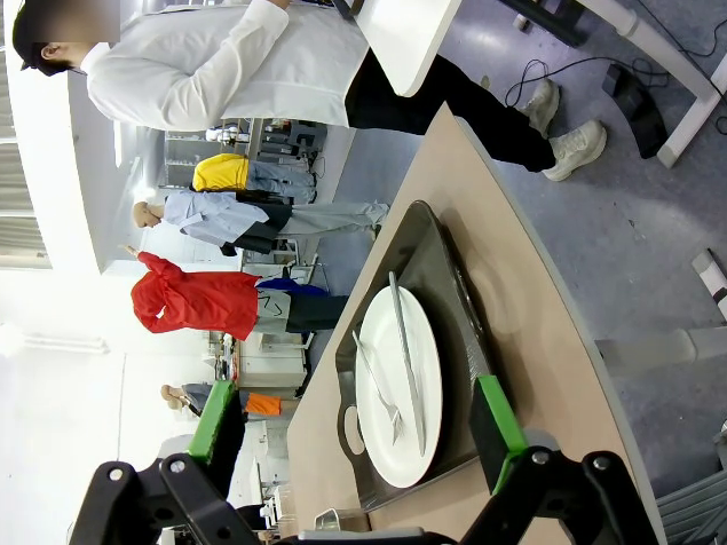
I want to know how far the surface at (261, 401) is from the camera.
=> About 453 cm
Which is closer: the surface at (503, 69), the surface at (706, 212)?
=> The surface at (706, 212)
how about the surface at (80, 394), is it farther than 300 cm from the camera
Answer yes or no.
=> Yes
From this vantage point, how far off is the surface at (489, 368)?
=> About 34 cm
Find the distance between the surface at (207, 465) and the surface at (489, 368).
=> About 29 cm
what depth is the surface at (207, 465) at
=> About 9 cm
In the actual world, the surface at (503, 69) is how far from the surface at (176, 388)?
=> About 511 cm
